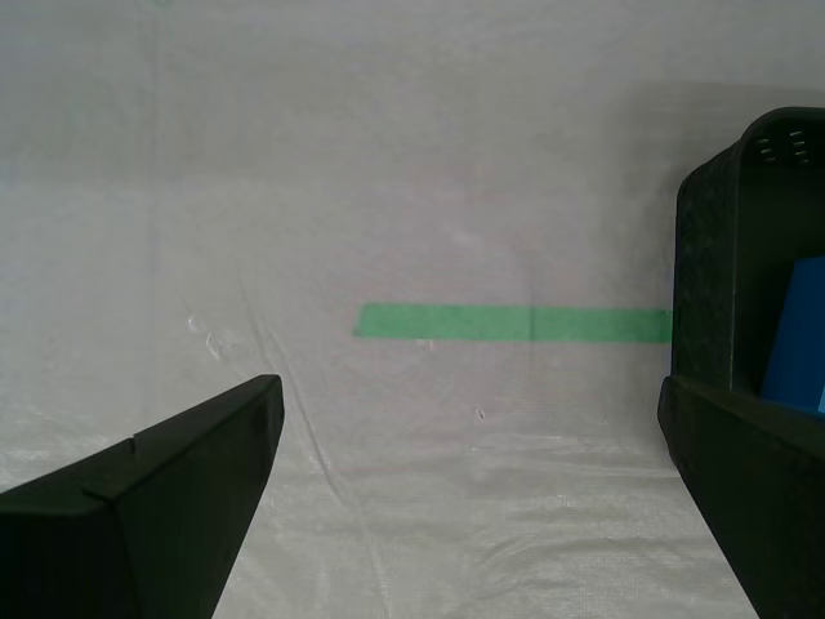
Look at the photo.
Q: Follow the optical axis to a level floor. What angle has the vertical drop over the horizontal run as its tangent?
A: 89 degrees.
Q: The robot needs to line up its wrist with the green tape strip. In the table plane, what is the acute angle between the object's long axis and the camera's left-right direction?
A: 1 degree.
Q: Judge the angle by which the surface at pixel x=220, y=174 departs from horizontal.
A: 0 degrees.
